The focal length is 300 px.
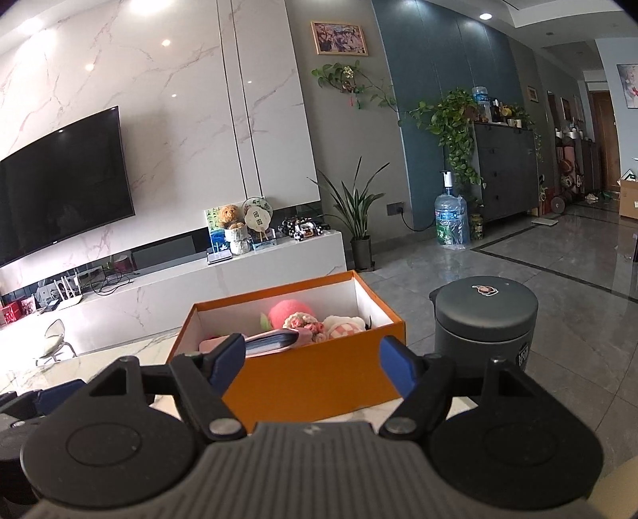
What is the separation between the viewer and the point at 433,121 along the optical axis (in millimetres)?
1984

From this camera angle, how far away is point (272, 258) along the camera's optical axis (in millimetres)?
1702

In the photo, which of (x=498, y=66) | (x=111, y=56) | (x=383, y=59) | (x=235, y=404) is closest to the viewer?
(x=235, y=404)

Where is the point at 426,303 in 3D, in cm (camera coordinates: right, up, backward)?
(56.1, -17.3, -141.3)

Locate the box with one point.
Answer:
(339, 343)

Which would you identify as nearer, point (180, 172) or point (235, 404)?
point (235, 404)

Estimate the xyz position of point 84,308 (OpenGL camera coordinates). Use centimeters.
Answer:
(-132.8, -22.8, -134.3)

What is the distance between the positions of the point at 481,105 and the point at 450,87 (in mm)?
354

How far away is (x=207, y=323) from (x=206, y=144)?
1.501 meters

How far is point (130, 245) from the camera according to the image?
1.608 meters

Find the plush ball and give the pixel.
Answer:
[288,310]

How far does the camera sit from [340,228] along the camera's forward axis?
210.2 cm

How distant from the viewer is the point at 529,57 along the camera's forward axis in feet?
8.162

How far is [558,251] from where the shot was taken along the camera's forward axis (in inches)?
64.64

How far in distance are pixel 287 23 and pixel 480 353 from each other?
2.218 meters

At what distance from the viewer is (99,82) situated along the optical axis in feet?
4.092

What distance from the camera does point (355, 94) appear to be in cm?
189.8

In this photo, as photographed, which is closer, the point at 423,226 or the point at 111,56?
the point at 111,56

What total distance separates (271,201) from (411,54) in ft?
5.727

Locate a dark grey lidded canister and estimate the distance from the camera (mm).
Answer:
[485, 319], 497 mm
